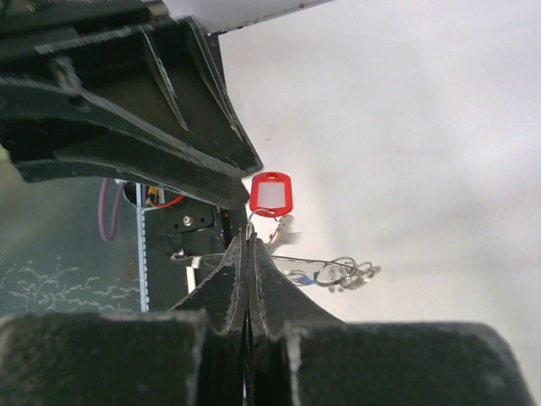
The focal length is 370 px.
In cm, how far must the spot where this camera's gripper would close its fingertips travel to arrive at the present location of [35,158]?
11.8

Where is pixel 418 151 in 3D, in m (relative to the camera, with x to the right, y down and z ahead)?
(0.199, -0.069, 0.500)

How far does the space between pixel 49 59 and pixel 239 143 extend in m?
0.085

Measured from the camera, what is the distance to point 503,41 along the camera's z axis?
21.02 inches

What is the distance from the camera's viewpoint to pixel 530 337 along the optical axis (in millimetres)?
407

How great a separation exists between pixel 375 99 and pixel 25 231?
582 mm

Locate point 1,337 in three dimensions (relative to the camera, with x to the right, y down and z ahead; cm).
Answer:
(-2.4, 1.2, 3.1)

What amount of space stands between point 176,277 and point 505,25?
59.2 centimetres

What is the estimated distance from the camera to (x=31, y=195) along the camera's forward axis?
1.922ft

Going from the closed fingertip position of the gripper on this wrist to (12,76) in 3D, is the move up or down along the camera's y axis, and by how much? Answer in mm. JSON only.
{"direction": "up", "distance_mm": 66}

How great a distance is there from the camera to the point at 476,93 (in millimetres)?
514

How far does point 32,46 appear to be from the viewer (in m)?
0.140

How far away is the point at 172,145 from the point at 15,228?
56.1cm

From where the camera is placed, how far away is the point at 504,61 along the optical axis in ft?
1.717

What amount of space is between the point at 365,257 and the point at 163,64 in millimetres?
367

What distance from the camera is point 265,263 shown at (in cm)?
11.3

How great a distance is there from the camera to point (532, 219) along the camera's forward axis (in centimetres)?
44.7

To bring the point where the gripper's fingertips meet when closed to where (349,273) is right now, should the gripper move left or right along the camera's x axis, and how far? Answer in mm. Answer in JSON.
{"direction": "right", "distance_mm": 108}

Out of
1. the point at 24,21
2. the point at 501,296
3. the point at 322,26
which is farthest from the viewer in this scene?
the point at 322,26

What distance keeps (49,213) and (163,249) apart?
8.57 inches

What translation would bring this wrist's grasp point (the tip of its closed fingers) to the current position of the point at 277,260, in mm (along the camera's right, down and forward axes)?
(18, 58, 335)

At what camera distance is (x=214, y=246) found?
0.500m

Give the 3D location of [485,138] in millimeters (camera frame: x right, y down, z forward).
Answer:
(282, -85, 490)

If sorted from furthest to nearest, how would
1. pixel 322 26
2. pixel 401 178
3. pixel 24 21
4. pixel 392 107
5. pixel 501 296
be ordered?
pixel 322 26 → pixel 392 107 → pixel 401 178 → pixel 501 296 → pixel 24 21

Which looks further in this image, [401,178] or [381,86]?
[381,86]

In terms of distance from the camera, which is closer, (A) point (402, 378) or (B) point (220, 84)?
(A) point (402, 378)
